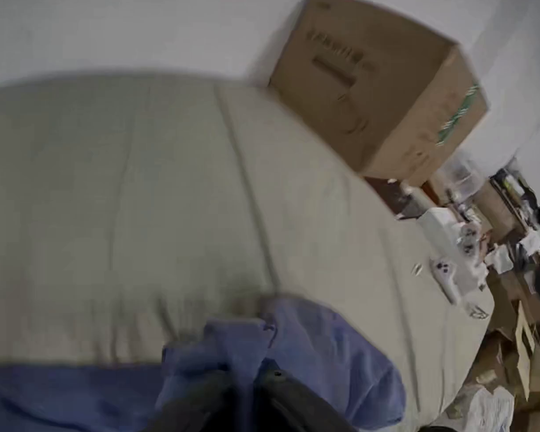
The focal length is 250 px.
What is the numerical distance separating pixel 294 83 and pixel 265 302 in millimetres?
870

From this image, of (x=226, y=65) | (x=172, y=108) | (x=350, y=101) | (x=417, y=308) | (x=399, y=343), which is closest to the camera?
(x=399, y=343)

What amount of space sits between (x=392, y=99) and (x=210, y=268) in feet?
2.102

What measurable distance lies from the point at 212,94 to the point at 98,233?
0.590 m

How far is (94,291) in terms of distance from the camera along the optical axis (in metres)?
0.220

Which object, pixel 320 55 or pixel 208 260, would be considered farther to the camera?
pixel 320 55

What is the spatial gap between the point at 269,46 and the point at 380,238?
2.791 feet

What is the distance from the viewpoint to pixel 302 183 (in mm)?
537

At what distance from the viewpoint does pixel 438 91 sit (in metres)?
0.538

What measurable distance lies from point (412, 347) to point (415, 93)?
59.4 cm

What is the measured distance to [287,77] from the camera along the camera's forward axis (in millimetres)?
920

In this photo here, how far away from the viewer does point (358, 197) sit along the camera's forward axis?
0.622 m

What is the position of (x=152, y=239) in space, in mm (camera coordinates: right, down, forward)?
(-150, 27, 297)

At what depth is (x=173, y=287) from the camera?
26.6cm

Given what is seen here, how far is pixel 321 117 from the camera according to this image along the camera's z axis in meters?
0.810

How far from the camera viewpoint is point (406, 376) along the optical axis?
0.319 metres

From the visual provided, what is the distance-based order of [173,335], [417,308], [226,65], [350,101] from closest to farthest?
[173,335] → [417,308] → [350,101] → [226,65]

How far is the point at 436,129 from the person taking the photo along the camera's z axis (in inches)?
26.88

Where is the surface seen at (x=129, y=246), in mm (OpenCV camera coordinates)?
(-173, 33, 276)

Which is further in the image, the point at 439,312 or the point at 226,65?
the point at 226,65

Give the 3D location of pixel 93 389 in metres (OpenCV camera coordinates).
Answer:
(-0.157, 0.150, 0.147)

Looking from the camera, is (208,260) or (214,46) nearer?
(208,260)

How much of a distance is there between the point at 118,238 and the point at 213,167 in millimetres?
223
